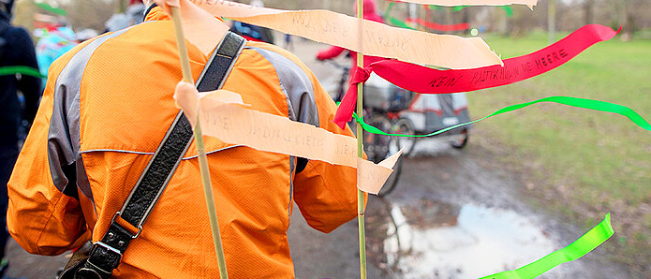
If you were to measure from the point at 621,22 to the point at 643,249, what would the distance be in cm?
4732

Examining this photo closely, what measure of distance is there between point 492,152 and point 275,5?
2915 centimetres

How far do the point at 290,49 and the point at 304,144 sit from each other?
2311 cm

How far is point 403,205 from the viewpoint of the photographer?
17.2 feet

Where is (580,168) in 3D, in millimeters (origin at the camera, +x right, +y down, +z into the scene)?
(3322, 385, 6555)

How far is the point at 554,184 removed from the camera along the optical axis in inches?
235

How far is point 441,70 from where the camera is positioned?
1.18 meters

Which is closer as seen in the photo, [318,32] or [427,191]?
[318,32]

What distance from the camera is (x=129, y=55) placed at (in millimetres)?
1159

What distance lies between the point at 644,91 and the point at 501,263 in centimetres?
1151

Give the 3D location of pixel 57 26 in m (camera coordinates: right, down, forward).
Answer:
(-4.47, -1.88, 8.49)

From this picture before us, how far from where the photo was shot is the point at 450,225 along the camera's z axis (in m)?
4.79

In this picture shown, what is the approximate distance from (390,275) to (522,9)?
44403 mm

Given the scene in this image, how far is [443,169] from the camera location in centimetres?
660

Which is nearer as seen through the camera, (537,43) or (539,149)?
(539,149)

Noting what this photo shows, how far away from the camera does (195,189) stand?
46.3 inches

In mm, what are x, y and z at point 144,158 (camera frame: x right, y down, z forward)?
(-414, 44, 1161)

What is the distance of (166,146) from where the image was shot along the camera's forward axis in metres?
1.15

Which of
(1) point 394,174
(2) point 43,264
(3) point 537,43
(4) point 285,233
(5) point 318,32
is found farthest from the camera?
(3) point 537,43

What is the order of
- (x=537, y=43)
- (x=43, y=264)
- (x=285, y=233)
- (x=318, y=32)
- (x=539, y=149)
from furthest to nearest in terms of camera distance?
(x=537, y=43)
(x=539, y=149)
(x=43, y=264)
(x=285, y=233)
(x=318, y=32)

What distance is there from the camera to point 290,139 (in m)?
1.06

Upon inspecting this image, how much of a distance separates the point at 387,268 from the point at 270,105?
2.99 metres

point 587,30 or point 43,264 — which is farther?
point 43,264
